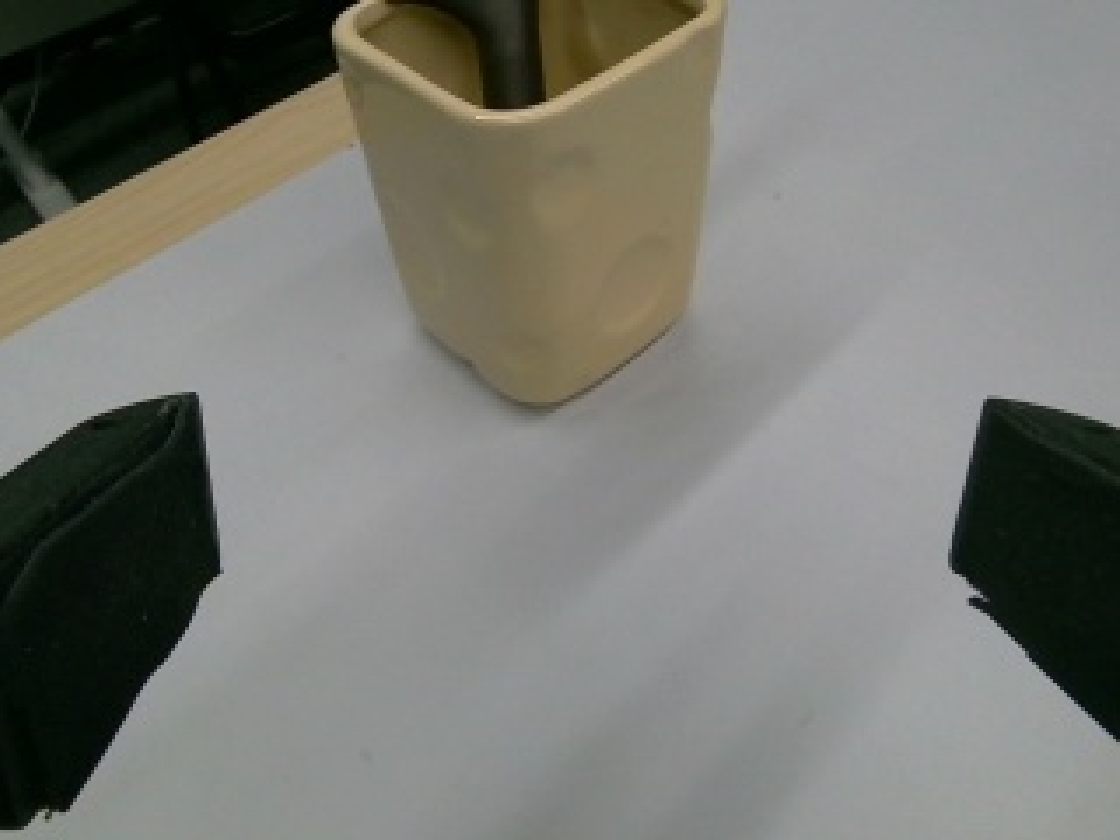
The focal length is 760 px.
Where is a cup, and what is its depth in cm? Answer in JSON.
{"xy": [537, 194], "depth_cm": 17.9}
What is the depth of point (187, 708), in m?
0.20
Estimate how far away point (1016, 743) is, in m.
0.18
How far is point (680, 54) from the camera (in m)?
0.18
